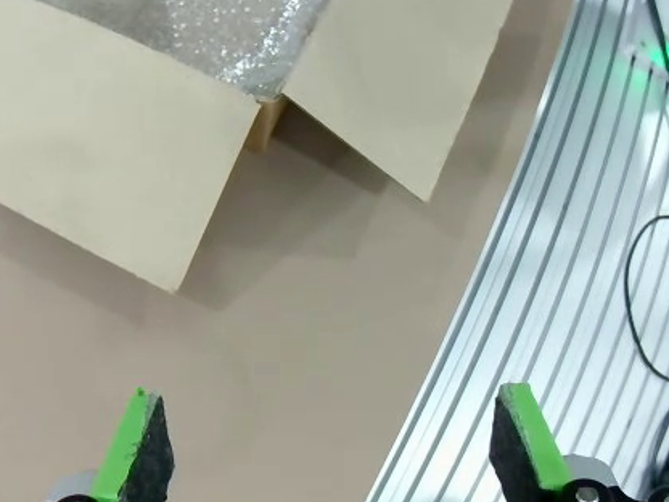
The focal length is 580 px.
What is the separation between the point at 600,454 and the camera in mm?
574

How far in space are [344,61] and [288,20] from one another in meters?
0.119

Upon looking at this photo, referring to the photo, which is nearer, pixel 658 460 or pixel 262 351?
pixel 262 351

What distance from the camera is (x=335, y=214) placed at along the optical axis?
1.331 feet

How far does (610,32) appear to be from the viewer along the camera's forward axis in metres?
0.667

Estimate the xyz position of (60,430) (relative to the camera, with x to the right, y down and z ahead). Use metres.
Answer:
(-0.185, 0.123, 0.353)

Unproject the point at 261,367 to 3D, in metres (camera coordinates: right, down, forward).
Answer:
(-0.049, 0.078, 0.383)

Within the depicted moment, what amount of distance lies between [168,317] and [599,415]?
1.556 feet

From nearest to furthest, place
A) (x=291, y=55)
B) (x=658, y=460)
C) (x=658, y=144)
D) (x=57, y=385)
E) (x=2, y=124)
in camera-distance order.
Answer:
(x=2, y=124), (x=57, y=385), (x=291, y=55), (x=658, y=460), (x=658, y=144)

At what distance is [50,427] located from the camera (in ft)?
1.155

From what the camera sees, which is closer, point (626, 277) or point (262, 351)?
point (262, 351)

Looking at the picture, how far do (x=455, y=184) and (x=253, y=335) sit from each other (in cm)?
18.4

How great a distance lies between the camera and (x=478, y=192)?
1.402 ft

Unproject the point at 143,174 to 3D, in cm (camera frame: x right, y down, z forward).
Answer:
(-10.9, -4.4, 32.1)

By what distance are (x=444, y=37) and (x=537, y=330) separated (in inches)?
13.78

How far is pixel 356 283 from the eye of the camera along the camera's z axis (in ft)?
1.319

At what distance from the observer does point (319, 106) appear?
0.308 m

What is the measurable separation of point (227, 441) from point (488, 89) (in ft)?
1.076

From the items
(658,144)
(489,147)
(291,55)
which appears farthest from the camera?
(658,144)

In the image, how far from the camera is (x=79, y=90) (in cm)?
30.6

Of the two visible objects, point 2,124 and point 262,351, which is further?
point 262,351

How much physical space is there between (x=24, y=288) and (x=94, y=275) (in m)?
0.052

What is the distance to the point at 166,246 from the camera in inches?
13.26
